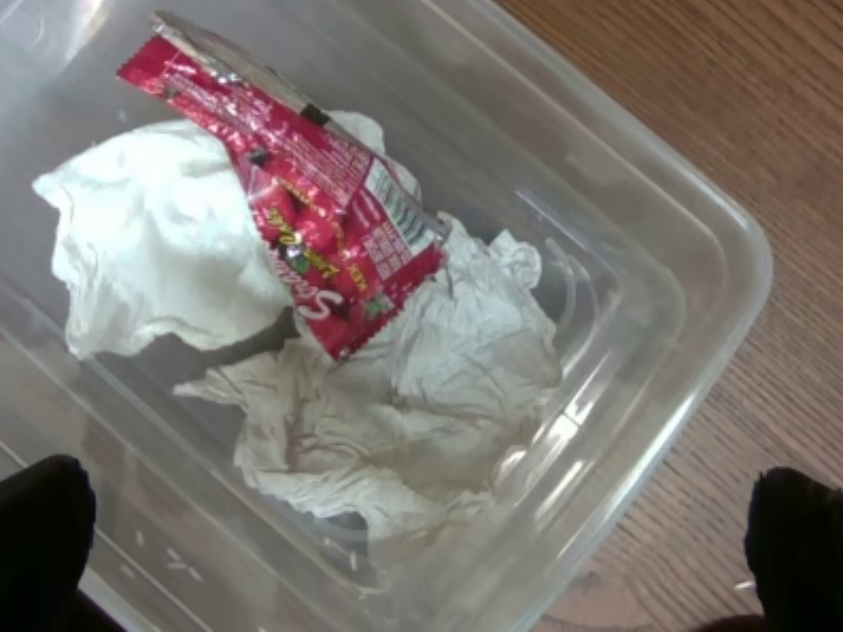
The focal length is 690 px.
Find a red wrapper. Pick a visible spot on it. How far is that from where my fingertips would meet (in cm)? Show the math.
Where the fingertips would meet: pixel (415, 496), depth ≈ 9.5 cm
Red wrapper: pixel (351, 236), depth ≈ 24.8 cm
Forward = object depth − fingertip depth = 24.8 − 9.5 = 15.3 cm
Right of the fingertips ≈ -2.5 cm
Down from the fingertips ≈ -4.0 cm
Distance = √(forward² + right² + down²) = √(15.3² + (-2.5)² + (-4.0)²) = 16.0 cm
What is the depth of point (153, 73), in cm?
23.9
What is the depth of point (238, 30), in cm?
29.7
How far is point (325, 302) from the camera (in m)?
0.249
